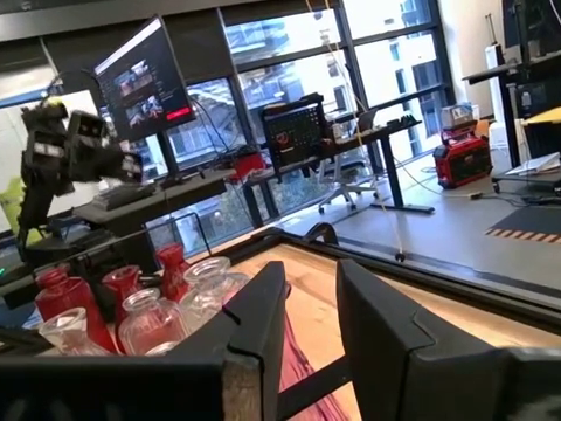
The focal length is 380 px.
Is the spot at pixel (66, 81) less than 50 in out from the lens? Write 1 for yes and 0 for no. 0
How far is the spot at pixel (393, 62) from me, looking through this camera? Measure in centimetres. The spot at pixel (393, 62) sits about 467.8 cm away.
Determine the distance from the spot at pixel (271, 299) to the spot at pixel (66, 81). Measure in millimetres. Straight line: 3655 mm.
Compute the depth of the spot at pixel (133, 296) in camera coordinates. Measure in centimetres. Around 37.0 cm.
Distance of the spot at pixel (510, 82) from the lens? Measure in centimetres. 332.8 cm or so.
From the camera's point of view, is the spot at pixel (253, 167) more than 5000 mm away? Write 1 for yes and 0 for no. 0
